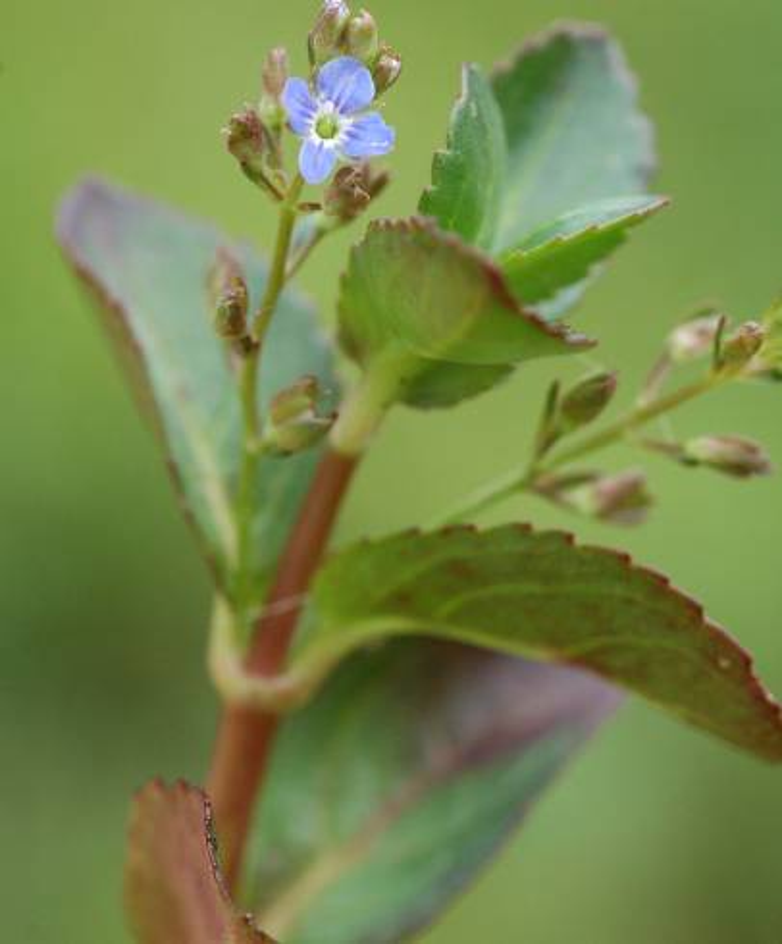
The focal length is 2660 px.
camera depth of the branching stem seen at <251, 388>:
14.4 cm
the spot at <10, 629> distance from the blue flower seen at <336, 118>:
9.3 cm
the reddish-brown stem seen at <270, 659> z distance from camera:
15.6 cm
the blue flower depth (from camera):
13.5 cm
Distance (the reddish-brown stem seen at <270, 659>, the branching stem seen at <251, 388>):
2.0 cm
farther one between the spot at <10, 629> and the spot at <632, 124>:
the spot at <10, 629>
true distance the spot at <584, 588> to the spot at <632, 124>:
3.3 cm
